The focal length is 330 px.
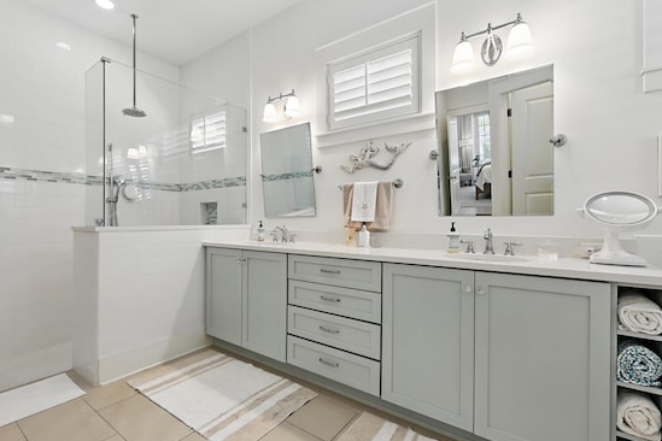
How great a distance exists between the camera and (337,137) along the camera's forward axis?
251 cm

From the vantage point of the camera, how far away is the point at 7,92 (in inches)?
92.8

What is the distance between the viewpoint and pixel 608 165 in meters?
1.64

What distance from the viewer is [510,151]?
187 centimetres

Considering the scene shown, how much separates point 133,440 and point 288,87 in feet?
8.56

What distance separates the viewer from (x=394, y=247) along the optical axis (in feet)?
7.22

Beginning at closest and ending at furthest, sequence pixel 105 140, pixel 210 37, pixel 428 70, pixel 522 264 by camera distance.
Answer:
1. pixel 522 264
2. pixel 428 70
3. pixel 105 140
4. pixel 210 37

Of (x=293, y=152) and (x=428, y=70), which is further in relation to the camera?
(x=293, y=152)

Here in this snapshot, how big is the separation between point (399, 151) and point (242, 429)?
1852 mm

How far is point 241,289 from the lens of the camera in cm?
235

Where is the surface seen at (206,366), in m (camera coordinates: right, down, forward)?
(-0.88, 1.03, 2.26)

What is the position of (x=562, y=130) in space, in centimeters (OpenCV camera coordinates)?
(118, -46, 174)

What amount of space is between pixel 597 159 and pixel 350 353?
1.58 m

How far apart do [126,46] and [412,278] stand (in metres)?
3.48

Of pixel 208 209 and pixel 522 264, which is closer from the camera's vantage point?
pixel 522 264

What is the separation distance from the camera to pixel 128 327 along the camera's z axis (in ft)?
7.04

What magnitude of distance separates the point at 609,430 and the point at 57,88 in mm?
4017

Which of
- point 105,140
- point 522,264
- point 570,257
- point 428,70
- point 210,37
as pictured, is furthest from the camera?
point 210,37

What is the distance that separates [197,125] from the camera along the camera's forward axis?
3005 mm

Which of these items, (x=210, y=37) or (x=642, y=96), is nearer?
(x=642, y=96)

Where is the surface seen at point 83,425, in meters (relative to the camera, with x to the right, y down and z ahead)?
(-1.27, 1.05, 1.61)

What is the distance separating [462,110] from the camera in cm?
201

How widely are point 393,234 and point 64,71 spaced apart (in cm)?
304
